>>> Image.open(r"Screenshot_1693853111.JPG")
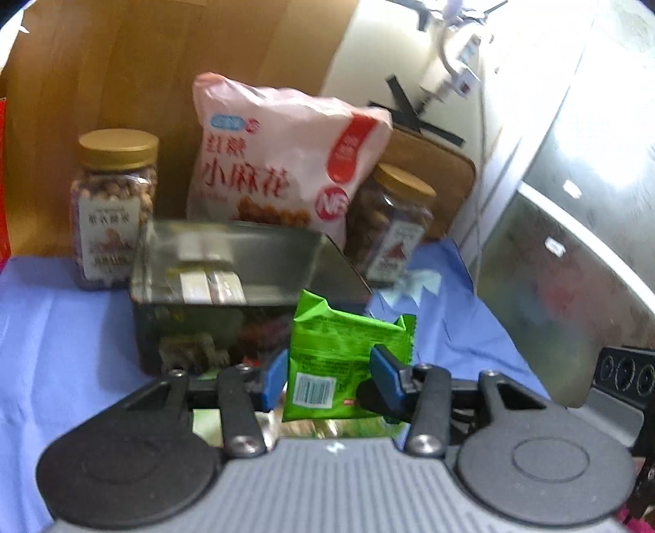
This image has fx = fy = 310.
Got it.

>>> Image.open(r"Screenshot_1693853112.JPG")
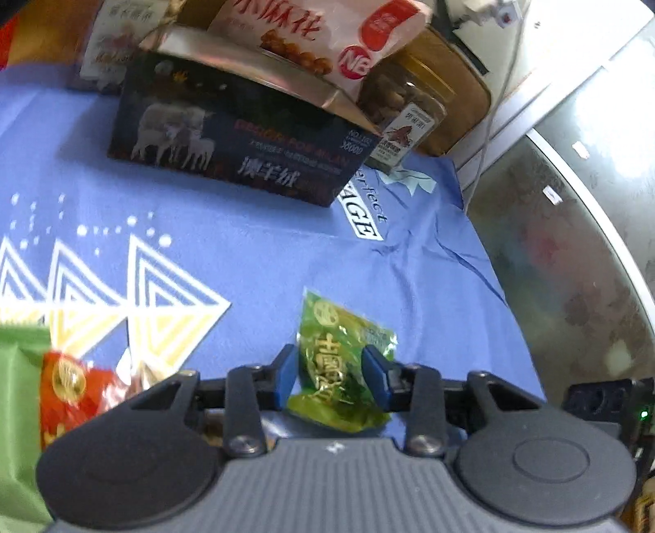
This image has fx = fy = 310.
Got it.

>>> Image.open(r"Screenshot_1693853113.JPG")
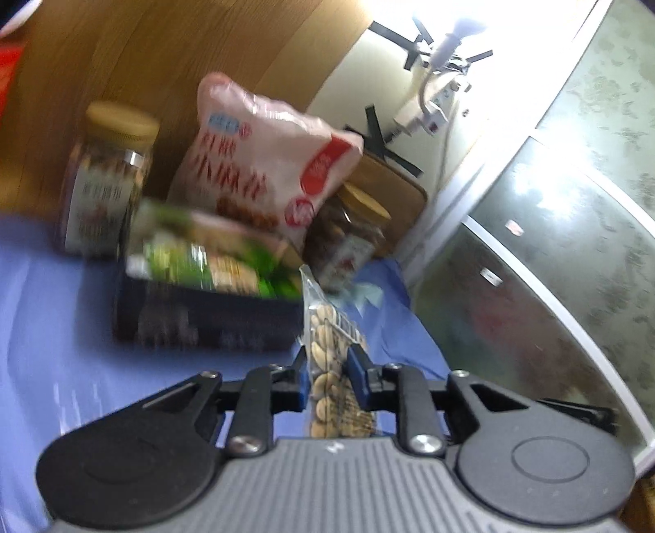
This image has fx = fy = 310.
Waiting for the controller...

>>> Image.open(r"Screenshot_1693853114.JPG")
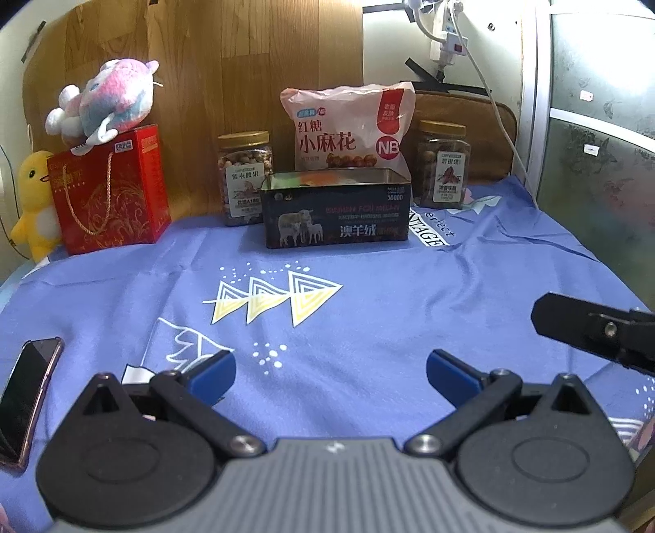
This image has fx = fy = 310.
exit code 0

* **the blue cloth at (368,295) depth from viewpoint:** 30.3 cm
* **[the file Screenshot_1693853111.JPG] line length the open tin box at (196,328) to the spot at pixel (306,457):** 17.4 cm
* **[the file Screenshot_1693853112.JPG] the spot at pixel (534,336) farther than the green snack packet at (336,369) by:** 32.9 cm
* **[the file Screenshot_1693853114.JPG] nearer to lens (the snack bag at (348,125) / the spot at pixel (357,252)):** the spot at pixel (357,252)
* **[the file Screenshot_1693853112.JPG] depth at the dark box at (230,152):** 18.8 cm
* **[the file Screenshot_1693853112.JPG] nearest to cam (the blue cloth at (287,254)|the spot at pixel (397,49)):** the blue cloth at (287,254)
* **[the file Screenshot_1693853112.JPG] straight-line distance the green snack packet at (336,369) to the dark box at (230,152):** 15.7 cm
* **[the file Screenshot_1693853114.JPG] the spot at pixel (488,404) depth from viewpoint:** 6.7 cm
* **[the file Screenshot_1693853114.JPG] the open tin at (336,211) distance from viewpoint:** 38.4 cm
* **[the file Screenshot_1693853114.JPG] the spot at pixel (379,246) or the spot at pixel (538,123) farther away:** the spot at pixel (538,123)
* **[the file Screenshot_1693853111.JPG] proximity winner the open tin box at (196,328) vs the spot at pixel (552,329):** the open tin box at (196,328)
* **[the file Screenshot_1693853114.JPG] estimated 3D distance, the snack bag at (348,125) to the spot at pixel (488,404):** 48.4 cm
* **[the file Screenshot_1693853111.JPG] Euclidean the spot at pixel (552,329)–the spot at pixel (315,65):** 57.3 cm
